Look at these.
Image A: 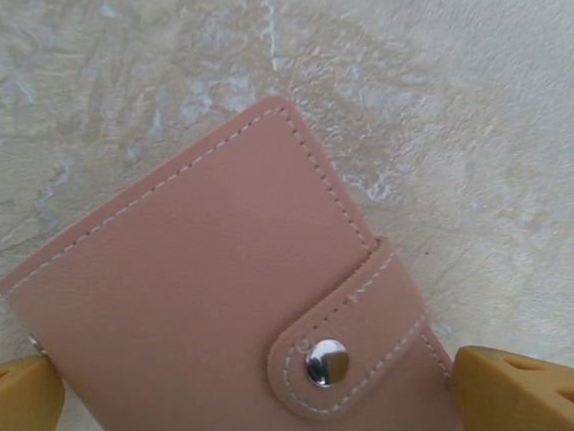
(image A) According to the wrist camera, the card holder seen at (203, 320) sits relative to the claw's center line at 1.8 centimetres up.
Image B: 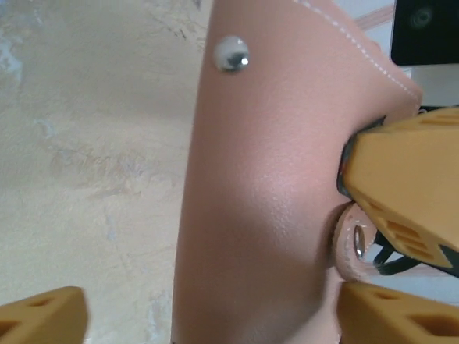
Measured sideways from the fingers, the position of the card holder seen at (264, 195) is 1.3 centimetres to the right.
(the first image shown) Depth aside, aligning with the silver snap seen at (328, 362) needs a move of 1.6 centimetres to the right and 0.9 centimetres up.
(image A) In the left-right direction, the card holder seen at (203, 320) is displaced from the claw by 1.0 centimetres to the left.
